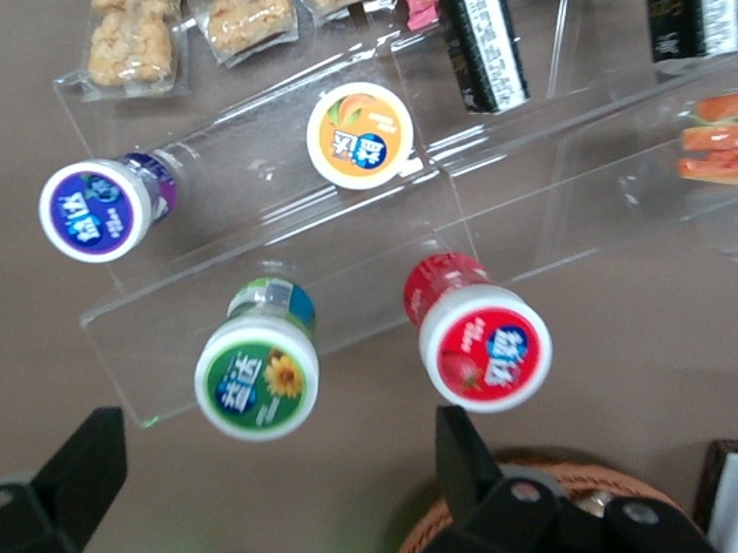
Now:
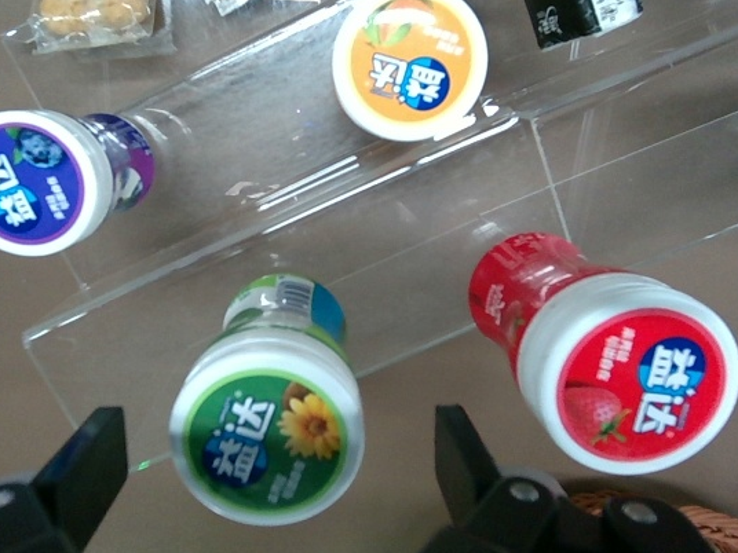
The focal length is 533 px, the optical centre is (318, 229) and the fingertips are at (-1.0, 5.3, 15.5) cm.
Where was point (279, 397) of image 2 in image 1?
[264, 357]
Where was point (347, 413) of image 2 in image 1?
[307, 368]
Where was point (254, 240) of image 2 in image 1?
[250, 252]
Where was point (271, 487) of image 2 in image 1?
[258, 414]
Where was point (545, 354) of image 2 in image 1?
[430, 335]
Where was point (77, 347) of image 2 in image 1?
[121, 328]
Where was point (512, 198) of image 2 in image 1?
[435, 228]
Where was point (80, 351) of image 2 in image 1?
[123, 331]
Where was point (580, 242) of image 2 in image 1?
[483, 259]
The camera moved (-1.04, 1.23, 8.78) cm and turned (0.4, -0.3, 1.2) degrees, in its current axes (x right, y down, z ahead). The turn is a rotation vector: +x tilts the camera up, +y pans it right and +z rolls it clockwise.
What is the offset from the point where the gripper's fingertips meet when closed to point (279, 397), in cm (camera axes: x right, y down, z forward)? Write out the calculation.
Match in image 1: (264, 357)
Lens distortion: small
With the camera's turn undone = (264, 357) rotated by (-0.4, 0.3, -1.2) degrees = (269, 362)
Parallax in y = 362 - 397 = -35 px
Pixels from centre = 362 - 229 = 133 px
Depth = (focal length * move down - pixels from centre * move ahead) / parallax = (533 * 1.23 - 133 * 8.78) / (-35) = (655.59 - 1167.74) / (-35) = -512.15 / (-35) = 14.6 cm
Right of the camera = (x - centre x) * depth / focal length = (279 - 318) * 14.6 / 533 = -1.1 cm
Down from the camera = (y - centre y) * depth / focal length = (397 - 229) * 14.6 / 533 = 4.6 cm
Offset = (right, down, depth) - fingertips = (-1.1, 4.6, 14.6) - (-1.0, 5.3, 15.5) = (-0.1, -0.7, -0.9) cm
If I closed now, would that point be between the fingertips? yes
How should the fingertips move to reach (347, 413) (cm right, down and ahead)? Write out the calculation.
Match in image 1: (307, 368)
Lens distortion: small
With the camera's turn undone = (307, 368) rotated by (-0.4, 0.3, -1.2) degrees = (313, 372)
Parallax in y = 372 - 413 = -41 px
Pixels from centre = 372 - 229 = 143 px
Depth = (focal length * move down - pixels from centre * move ahead) / parallax = (533 * 1.23 - 143 * 8.78) / (-41) = (655.59 - 1255.54) / (-41) = -599.95 / (-41) = 14.6 cm
Right of the camera = (x - centre x) * depth / focal length = (347 - 318) * 14.6 / 533 = 0.8 cm
Down from the camera = (y - centre y) * depth / focal length = (413 - 229) * 14.6 / 533 = 5.0 cm
Offset = (right, down, depth) - fingertips = (0.8, 5.0, 14.6) - (-1.0, 5.3, 15.5) = (1.8, -0.3, -0.9) cm
If I closed now, would that point be between the fingertips? yes
